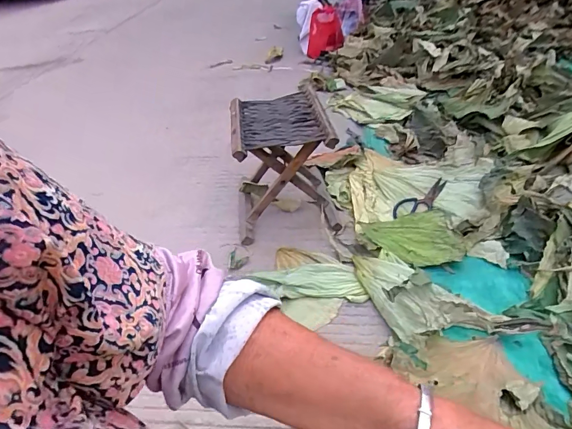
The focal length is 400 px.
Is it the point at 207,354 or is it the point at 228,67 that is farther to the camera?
the point at 228,67

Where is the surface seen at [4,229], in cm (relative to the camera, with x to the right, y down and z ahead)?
(-10.4, 0.6, 14.6)

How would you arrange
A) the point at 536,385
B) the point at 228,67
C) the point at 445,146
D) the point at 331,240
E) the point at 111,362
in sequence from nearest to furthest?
the point at 111,362 → the point at 536,385 → the point at 331,240 → the point at 445,146 → the point at 228,67

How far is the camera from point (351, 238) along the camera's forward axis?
3.588ft

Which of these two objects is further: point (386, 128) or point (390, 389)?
point (386, 128)

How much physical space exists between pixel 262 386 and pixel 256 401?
17mm

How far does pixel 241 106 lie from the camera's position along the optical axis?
1145 millimetres

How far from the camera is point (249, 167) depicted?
137.3cm

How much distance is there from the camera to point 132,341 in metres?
0.22

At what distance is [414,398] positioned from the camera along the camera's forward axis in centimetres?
24.6

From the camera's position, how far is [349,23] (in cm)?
256.8

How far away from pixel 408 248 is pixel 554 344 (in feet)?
1.18

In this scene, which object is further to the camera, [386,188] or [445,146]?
[445,146]

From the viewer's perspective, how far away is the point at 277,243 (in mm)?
1151

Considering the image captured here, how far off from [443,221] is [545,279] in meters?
0.26

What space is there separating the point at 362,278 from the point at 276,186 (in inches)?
12.67

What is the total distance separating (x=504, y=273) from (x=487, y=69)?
1.13 metres

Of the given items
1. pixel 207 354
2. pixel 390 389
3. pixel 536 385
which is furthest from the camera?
pixel 536 385

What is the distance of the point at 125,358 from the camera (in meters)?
0.23

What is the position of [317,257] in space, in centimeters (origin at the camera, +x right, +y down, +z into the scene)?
(8.0, 10.9, 103.1)

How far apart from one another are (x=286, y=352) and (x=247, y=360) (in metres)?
0.03

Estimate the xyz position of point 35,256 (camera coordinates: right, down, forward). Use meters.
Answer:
(-0.096, 0.016, 0.152)

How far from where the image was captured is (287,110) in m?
1.09
